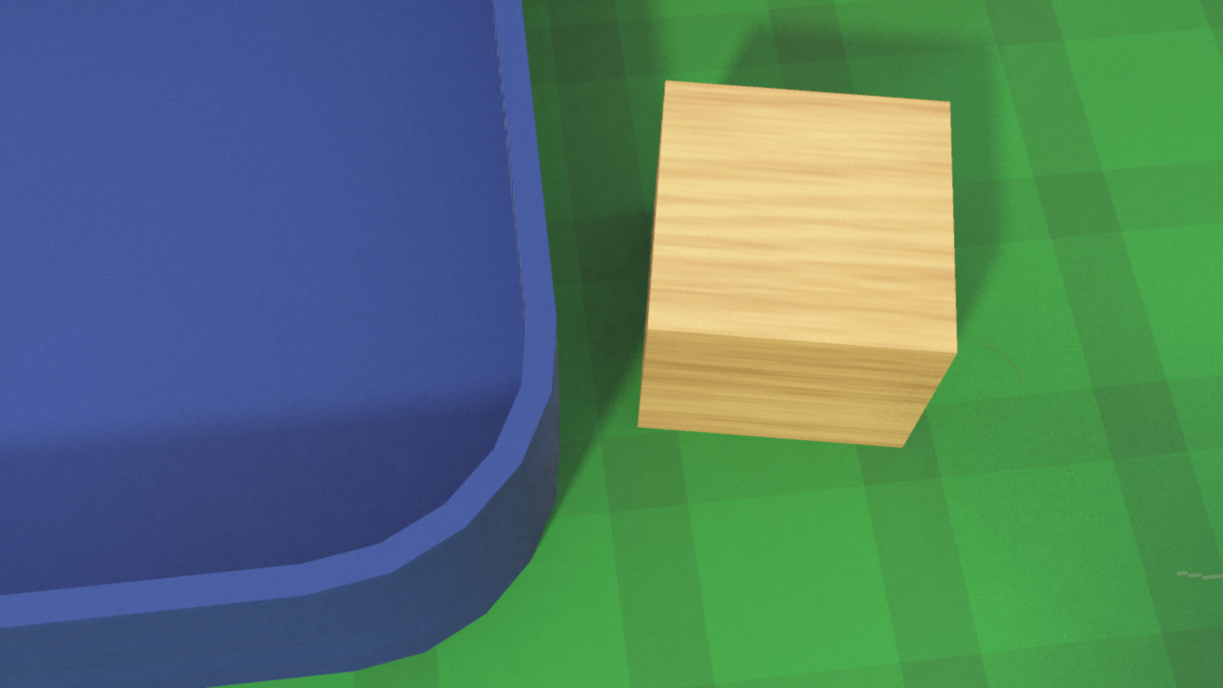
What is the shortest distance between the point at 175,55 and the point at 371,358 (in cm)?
7.8

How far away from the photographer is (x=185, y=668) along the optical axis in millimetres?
220

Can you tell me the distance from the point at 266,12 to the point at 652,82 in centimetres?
7.9

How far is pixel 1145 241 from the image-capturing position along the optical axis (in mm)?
272

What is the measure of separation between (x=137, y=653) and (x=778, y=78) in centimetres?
16.2

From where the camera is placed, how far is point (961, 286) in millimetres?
267

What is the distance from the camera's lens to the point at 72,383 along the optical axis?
0.25 m

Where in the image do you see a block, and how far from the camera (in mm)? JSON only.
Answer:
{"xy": [798, 264], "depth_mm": 222}

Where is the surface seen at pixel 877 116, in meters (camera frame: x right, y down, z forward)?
(0.044, -0.037, 0.234)

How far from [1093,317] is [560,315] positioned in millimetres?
99

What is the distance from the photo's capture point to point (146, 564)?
23.8 centimetres

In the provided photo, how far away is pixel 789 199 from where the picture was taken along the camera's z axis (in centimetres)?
22.7

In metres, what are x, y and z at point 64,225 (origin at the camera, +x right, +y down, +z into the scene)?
(-0.101, -0.022, 0.265)

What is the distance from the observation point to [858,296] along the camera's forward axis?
0.22 meters

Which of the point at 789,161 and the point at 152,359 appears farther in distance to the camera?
the point at 152,359

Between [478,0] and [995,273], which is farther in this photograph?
[478,0]

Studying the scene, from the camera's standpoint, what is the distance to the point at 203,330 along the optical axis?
0.26 meters

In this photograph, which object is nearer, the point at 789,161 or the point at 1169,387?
the point at 789,161
